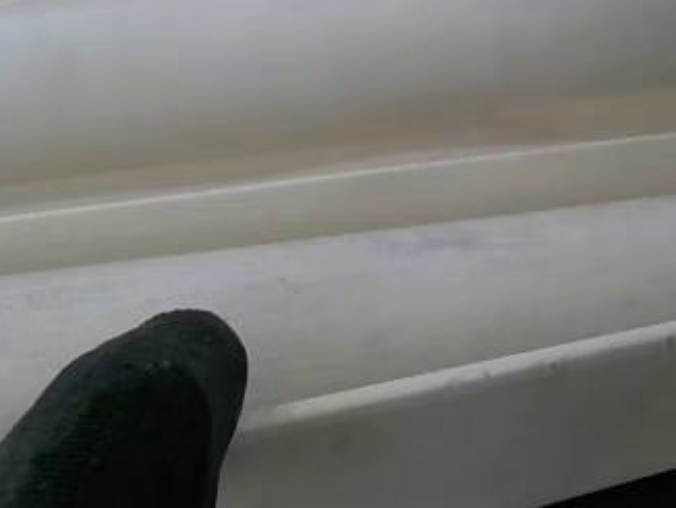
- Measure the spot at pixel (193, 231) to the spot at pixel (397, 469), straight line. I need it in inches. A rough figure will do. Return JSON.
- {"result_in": 2}
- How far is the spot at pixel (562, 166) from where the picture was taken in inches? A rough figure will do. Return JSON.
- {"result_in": 6}
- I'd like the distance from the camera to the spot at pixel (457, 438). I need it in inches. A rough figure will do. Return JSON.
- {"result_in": 4}
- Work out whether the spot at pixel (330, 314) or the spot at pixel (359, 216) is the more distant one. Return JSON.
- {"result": "spot at pixel (359, 216)"}
